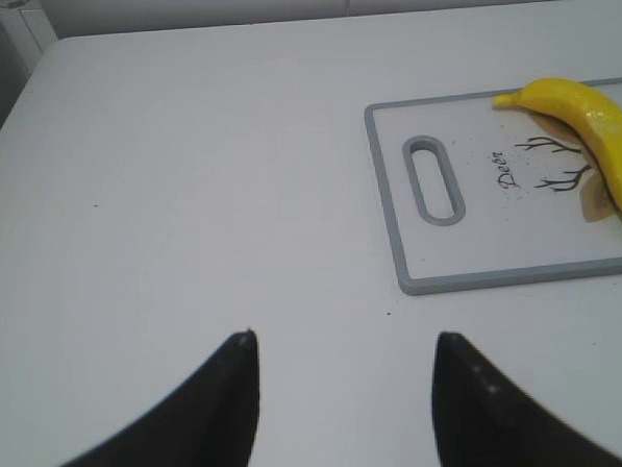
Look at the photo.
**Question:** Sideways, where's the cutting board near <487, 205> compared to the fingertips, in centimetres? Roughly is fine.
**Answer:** It comes to 13 centimetres to the right.

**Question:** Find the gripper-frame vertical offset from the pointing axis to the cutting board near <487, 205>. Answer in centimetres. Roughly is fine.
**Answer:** The gripper should go 6 centimetres down.

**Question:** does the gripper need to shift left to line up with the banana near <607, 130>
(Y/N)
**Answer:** N

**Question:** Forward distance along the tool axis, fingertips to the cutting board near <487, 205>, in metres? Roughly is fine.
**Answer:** Approx. 0.32 metres.

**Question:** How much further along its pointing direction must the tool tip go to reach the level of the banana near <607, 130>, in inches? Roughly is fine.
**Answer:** About 14 inches, forward only.

